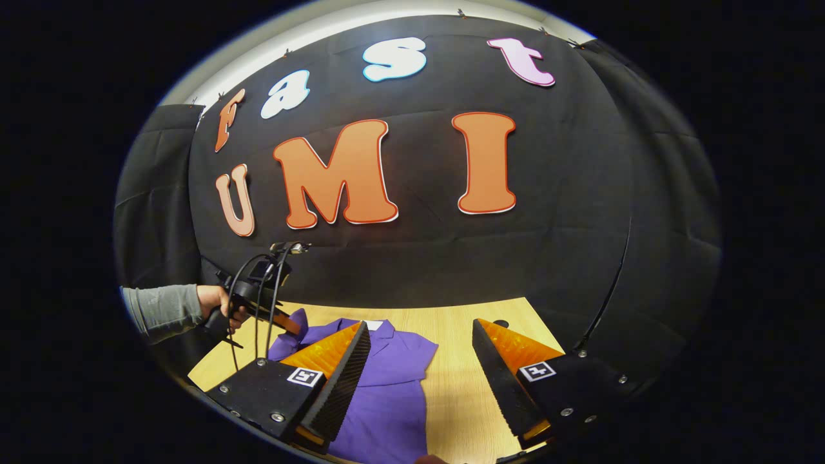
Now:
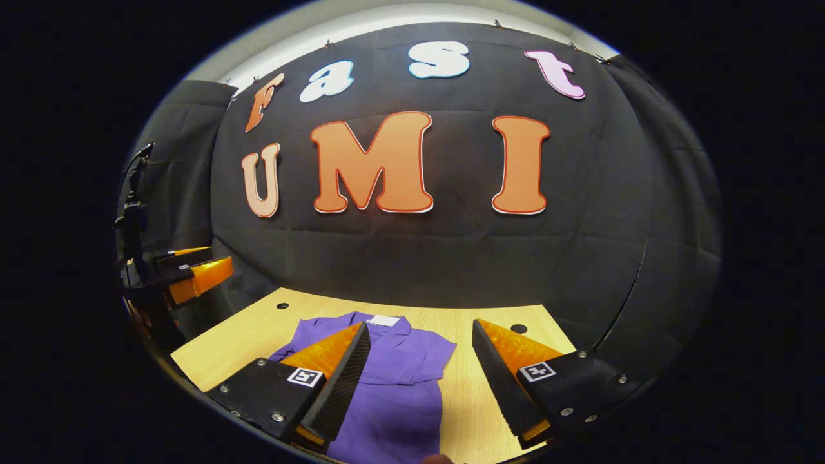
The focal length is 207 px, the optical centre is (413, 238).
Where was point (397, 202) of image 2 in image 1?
[364, 213]
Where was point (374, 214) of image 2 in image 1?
[344, 227]
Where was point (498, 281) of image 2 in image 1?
[475, 280]
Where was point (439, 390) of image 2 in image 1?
[422, 390]
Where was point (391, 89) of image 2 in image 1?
[347, 96]
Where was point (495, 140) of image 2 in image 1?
[457, 139]
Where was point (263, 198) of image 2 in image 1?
[240, 218]
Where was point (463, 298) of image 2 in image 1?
[443, 298]
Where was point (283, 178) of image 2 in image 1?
[255, 197]
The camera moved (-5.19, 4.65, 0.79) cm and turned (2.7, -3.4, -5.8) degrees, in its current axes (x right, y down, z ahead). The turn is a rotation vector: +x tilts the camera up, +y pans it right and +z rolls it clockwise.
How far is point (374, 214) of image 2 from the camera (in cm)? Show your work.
In image 1: (344, 227)
Lens distortion: small
Without the rotation = (344, 227) rotated by (-2.7, 3.4, 5.8) degrees = (358, 231)
Disparity in y = 231 - 214 = 17 px
Pixels from centre = 231 - 238 = -7 px
Depth = (focal length * move down - pixels from centre * move ahead) / disparity = (207 * 4.65 - (-7) * 0.79) / 17 = (962.55 - (-5.53)) / 17 = 968.08 / 17 = 56.9 cm
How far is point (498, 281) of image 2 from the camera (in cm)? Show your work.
In image 1: (475, 280)
Lens distortion: too large to triangulate
Depth by eye: about 60.9 cm
